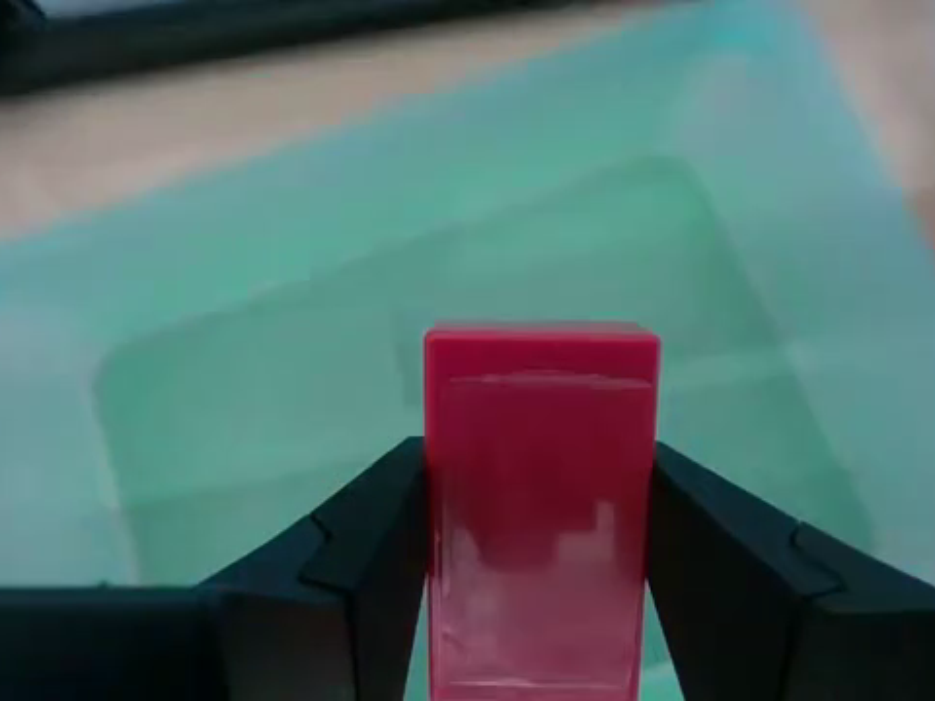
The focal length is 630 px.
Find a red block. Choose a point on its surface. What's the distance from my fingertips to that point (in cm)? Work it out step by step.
Where the fingertips would meet: at (529, 467), depth ≈ 11.0 cm
Red block: at (540, 390), depth ≈ 8.8 cm
Ahead = object depth - fingertip depth = 8.8 - 11.0 = -2.2 cm
Right of the fingertips ≈ 0.0 cm
Down from the fingertips ≈ -1.4 cm
Total distance = sqrt(ahead^2 + right^2 + down^2) = sqrt((-2.2)^2 + 0.0^2 + (-1.4)^2) = 2.6 cm
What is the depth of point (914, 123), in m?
0.24
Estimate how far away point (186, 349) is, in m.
0.22
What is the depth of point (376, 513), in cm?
7.6
